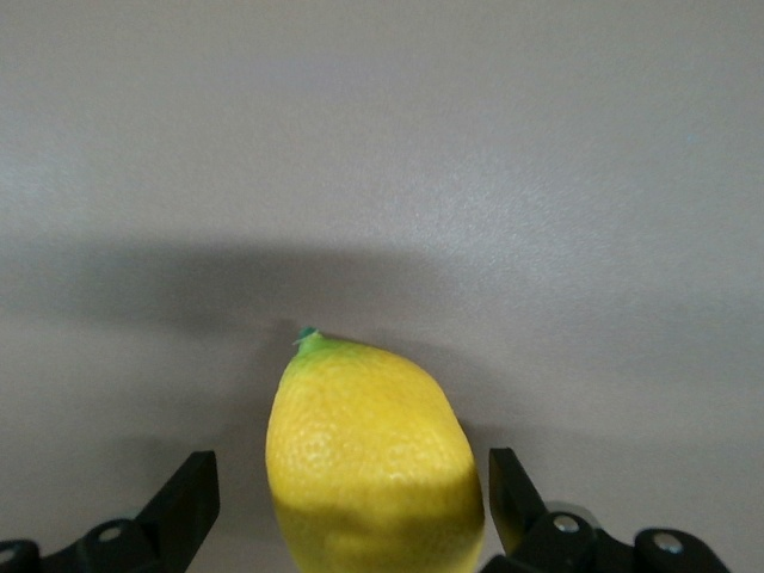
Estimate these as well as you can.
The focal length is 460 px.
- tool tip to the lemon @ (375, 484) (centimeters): 5
